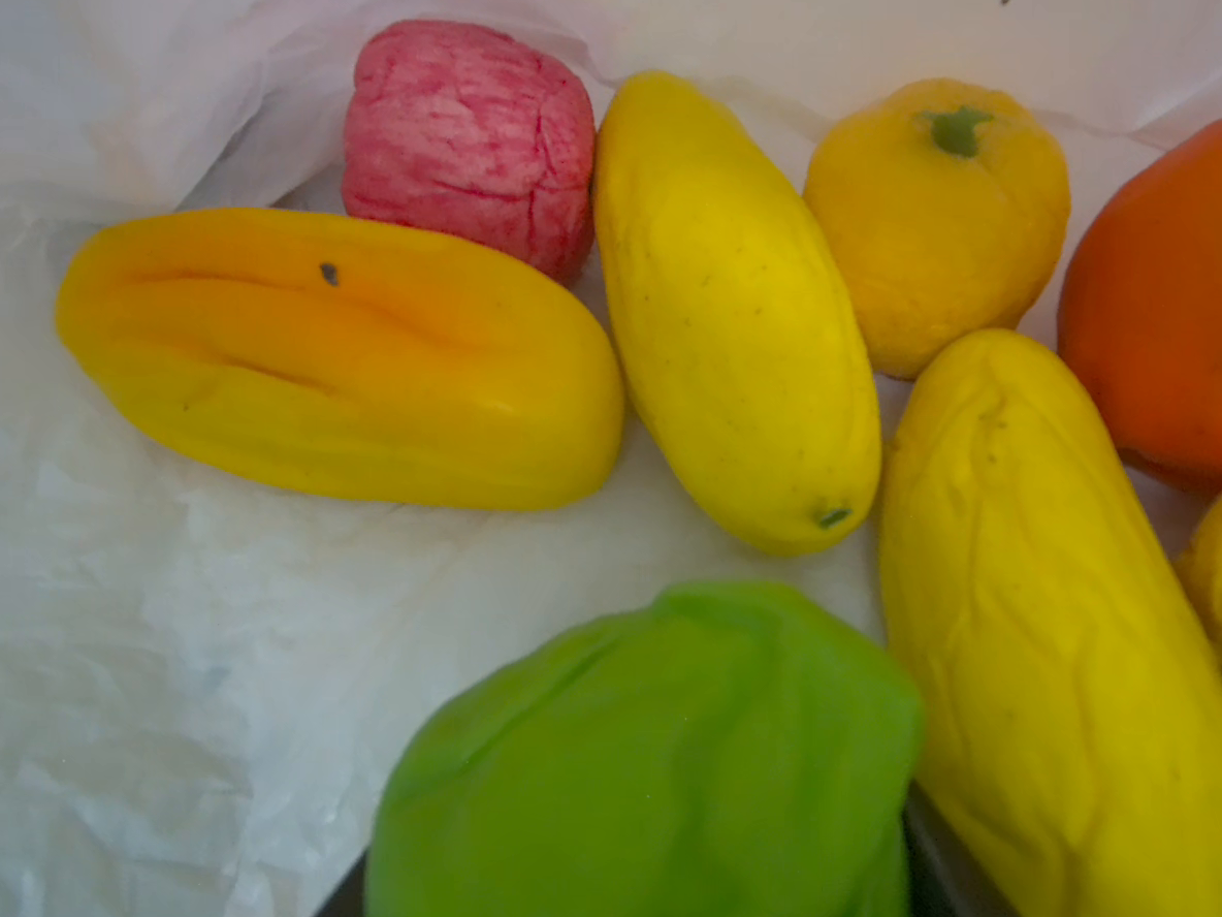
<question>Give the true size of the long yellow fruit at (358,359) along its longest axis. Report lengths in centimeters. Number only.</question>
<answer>11.8</answer>
